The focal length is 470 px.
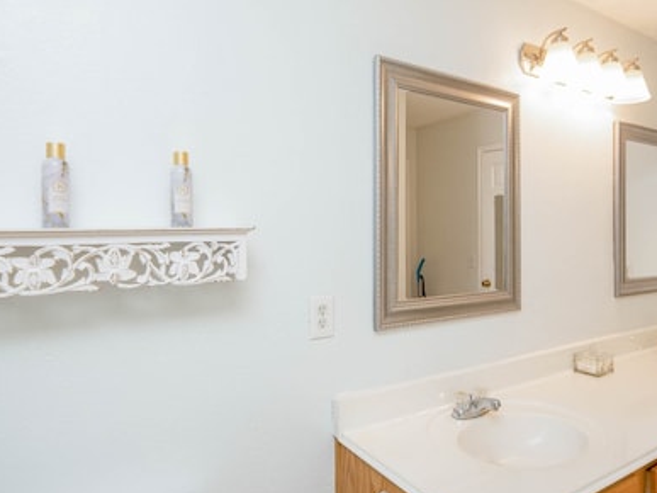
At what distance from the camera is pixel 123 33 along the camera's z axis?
1.06m

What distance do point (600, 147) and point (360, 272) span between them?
1.37m

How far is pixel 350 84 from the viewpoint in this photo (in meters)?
1.36

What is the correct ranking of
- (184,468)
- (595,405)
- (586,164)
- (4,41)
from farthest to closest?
(586,164) > (595,405) > (184,468) > (4,41)

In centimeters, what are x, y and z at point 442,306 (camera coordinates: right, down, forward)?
(38, 19, 153)

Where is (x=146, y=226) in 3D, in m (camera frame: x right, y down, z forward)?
(-0.41, -0.05, 1.07)

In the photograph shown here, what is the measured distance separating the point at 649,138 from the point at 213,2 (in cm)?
217

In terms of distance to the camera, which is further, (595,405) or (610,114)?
(610,114)

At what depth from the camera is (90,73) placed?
103cm

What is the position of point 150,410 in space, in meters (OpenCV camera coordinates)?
(-0.41, 0.38, 1.12)

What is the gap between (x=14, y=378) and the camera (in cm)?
98

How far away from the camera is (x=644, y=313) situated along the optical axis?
2243 mm

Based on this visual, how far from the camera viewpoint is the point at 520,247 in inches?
68.5

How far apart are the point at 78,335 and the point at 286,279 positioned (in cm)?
50

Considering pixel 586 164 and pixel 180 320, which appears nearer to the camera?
pixel 180 320

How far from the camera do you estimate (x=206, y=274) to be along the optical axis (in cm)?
107

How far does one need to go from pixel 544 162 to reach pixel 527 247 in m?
0.35

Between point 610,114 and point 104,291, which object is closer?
point 104,291

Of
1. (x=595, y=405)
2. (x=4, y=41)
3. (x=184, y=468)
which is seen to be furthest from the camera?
(x=595, y=405)

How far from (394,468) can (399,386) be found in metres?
0.32

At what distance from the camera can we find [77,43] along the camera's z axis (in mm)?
1013

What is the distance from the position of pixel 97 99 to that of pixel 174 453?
0.83 meters

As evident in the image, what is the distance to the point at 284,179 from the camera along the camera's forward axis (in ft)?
4.16
